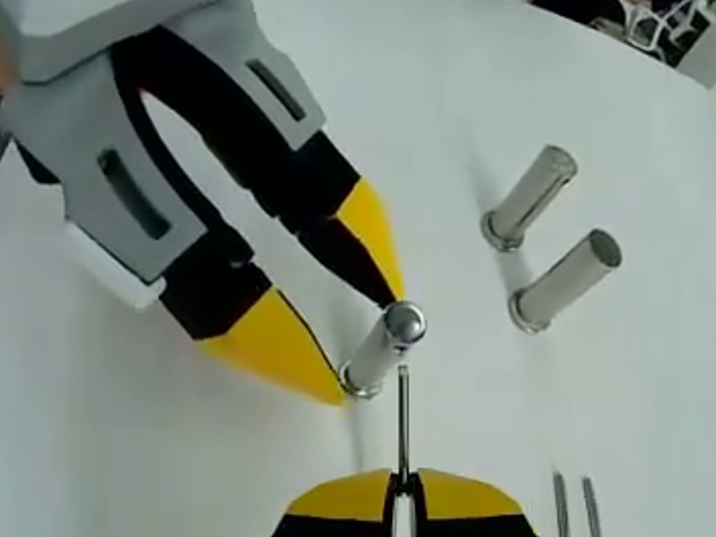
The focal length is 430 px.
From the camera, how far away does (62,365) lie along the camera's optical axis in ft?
0.489

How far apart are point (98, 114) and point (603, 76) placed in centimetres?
51.1

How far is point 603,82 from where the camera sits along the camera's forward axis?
0.402 metres

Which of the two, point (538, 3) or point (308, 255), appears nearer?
point (308, 255)

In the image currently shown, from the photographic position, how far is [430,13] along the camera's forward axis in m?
0.371

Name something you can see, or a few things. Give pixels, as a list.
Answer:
- cotter pin (403, 415)

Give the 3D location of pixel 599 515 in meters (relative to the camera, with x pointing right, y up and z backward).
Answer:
(0.118, -0.122, -0.163)

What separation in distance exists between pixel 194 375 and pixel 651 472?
0.790 feet

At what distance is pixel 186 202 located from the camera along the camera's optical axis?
0.104 metres

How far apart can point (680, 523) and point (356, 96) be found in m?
0.340

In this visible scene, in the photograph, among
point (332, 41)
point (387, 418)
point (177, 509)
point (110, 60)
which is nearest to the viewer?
point (110, 60)

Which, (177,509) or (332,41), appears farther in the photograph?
(332,41)

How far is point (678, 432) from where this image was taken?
19.6 centimetres

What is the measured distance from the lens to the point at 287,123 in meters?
0.130

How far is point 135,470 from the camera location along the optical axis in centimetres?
13.7

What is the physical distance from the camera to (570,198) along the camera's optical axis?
0.892 feet

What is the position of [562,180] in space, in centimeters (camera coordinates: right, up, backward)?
(9.6, 4.2, -18.5)

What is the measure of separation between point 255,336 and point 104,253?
46 millimetres
